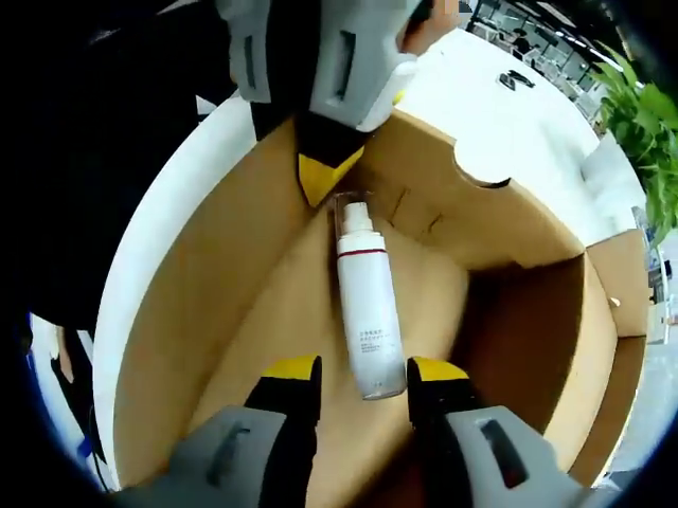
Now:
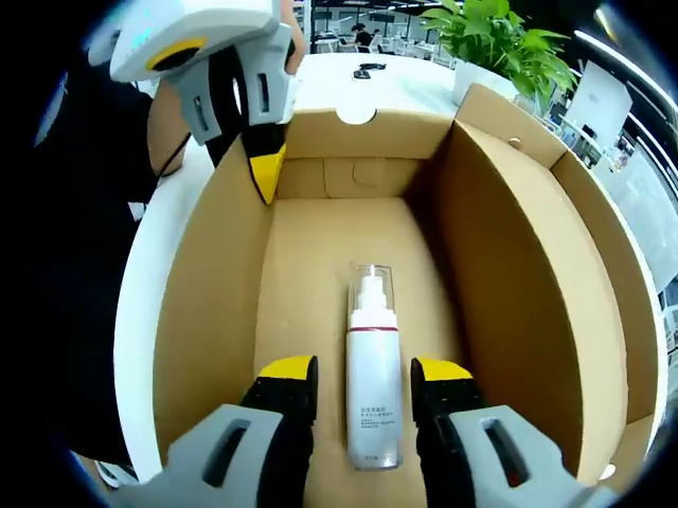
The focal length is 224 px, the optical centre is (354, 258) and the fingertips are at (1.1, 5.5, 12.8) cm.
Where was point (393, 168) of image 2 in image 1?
[478, 245]
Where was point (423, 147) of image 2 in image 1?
[527, 253]
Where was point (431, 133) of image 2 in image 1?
[548, 249]
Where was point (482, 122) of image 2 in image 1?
[605, 269]
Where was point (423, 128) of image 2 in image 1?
[544, 239]
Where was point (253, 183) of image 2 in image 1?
[297, 182]
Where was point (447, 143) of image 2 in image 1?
[556, 267]
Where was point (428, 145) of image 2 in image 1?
[535, 256]
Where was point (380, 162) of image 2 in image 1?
[470, 232]
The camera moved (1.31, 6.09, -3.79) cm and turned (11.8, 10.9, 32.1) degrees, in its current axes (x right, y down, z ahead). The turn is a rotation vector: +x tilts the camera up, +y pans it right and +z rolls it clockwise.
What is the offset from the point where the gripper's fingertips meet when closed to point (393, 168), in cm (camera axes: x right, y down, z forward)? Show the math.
Same point in image 1: (478, 245)
Lens distortion: large, but it mostly cancels out here
With the camera's turn undone = (478, 245) rotated by (-11.8, -10.9, -32.1) degrees = (416, 241)
Parallax in y = 241 − 168 = 73 px
Pixels from centre = 241 − 258 = -17 px
Depth = (focal length × move down − pixels from centre × move ahead) / parallax = (224 × 6.09 − (-17) × (-3.79)) / 73 = (1364.16 − 64.43) / 73 = 1299.73 / 73 = 17.8 cm
Right of the camera ≈ 3.3 cm
Down from the camera ≈ -7.7 cm
From the fingertips = (right, down, depth) − fingertips = (3.3, -7.7, 17.8) − (1.1, 5.5, 12.8) = (2.2, -13.2, 5.0) cm
Is that point where the fingertips would close? no
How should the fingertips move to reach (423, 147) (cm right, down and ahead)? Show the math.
Same point in image 1: (527, 253)
Lens distortion: large, but it mostly cancels out here
With the camera's turn undone = (527, 253) rotated by (-11.8, -10.9, -32.1) degrees = (453, 226)
Parallax in y = 226 − 147 = 79 px
Pixels from centre = 226 − 258 = -32 px
Depth = (focal length × move down − pixels from centre × move ahead) / parallax = (224 × 6.09 − (-32) × (-3.79)) / 79 = (1364.16 − 121.28) / 79 = 1242.88 / 79 = 15.7 cm
Right of the camera ≈ 5.5 cm
Down from the camera ≈ -8.9 cm
From the fingertips = (right, down, depth) − fingertips = (5.5, -8.9, 15.7) − (1.1, 5.5, 12.8) = (4.4, -14.4, 2.9) cm
Is that point where the fingertips would close? no
